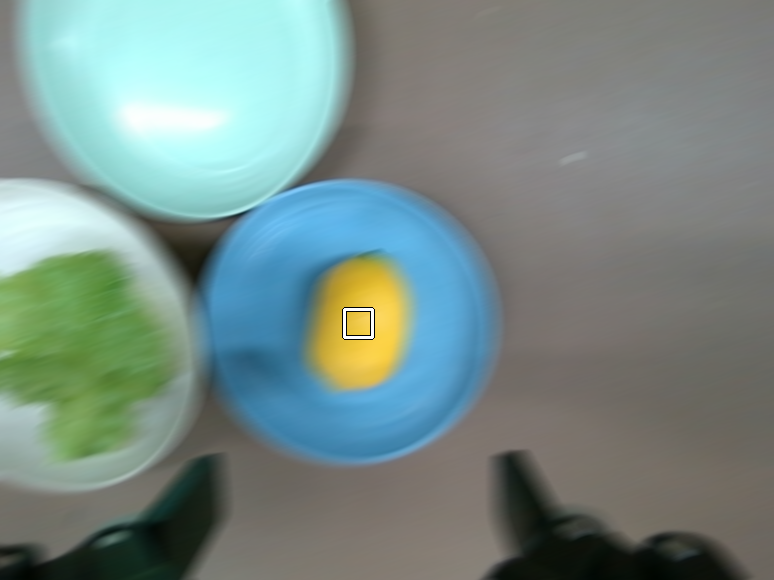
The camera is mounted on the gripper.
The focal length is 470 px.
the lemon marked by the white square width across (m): 0.060
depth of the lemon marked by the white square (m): 0.280
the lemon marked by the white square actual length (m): 0.086
